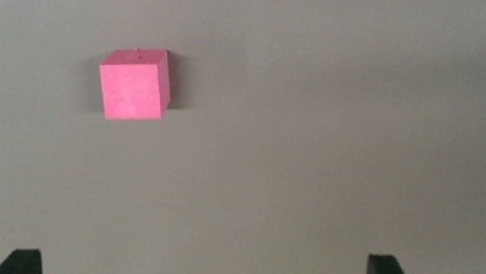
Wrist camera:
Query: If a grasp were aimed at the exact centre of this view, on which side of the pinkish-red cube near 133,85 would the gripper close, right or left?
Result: right
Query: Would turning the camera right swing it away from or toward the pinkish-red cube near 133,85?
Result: away from
